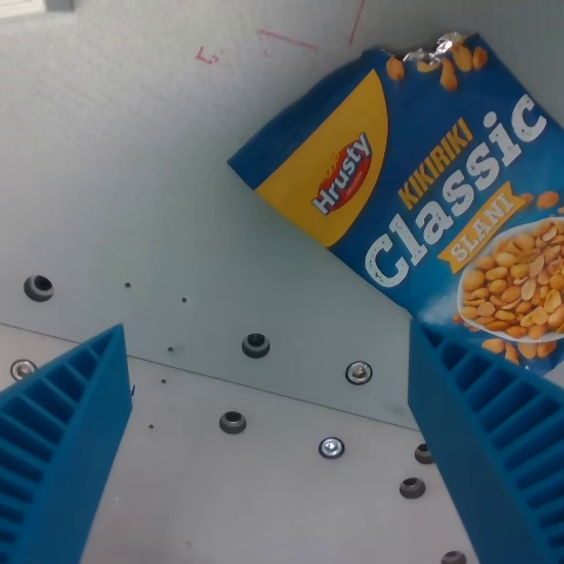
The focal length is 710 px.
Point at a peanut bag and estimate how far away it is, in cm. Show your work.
Location: (456, 200)
Edge pixels: (371, 283), (552, 119)
Size in the image = √((552 − 371)² + (283 − 119)²) = 244 px
Actual size ≈ 12.5 cm
Depth = focal length × actual size / size in the image = 710 × 12.5 / 244 = 36.4 cm
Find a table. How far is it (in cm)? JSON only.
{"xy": [92, 154], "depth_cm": 40.8}
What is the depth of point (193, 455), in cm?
48.4
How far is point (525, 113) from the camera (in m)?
0.357
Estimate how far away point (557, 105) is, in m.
0.397
